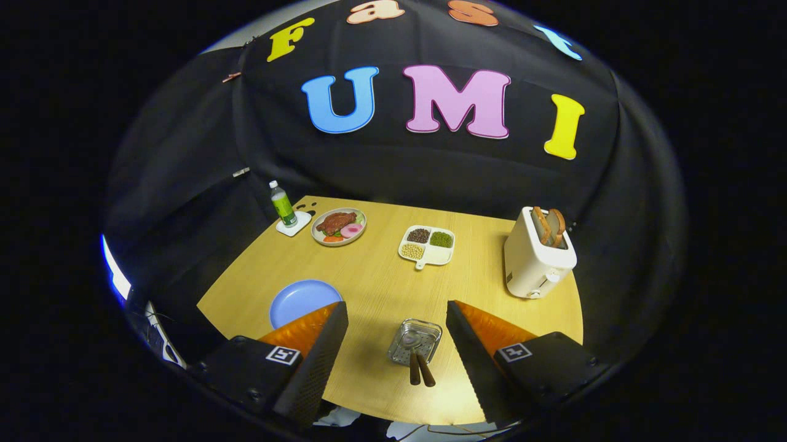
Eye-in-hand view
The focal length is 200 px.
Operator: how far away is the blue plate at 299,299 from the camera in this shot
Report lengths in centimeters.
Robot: Roughly 45.1 centimeters
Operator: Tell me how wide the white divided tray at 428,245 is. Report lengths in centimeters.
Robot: Roughly 16.4 centimeters
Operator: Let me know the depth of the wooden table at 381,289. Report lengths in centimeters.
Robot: Roughly 48.8 centimeters
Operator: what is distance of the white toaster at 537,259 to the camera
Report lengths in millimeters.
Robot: Roughly 328 millimeters
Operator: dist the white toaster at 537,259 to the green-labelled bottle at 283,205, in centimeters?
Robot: Roughly 81.3 centimeters
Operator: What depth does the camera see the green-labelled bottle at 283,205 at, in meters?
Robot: Roughly 0.674 meters
